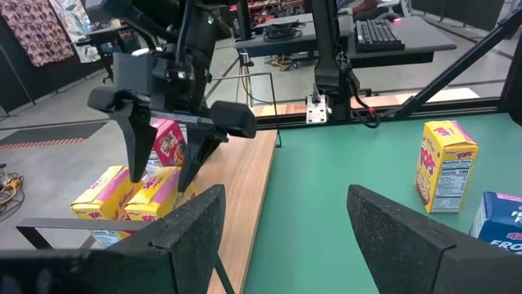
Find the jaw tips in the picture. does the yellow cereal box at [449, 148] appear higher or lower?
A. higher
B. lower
A
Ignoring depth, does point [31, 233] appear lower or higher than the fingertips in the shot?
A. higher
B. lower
B
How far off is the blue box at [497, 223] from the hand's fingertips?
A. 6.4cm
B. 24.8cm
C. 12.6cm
B
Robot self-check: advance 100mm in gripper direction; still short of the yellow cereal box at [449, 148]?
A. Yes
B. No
A
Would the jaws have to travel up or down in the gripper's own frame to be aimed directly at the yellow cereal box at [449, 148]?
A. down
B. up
A
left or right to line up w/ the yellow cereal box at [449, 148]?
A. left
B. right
B
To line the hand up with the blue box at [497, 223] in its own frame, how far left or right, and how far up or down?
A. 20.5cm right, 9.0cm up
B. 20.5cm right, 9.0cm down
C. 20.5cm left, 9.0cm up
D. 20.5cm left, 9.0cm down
B
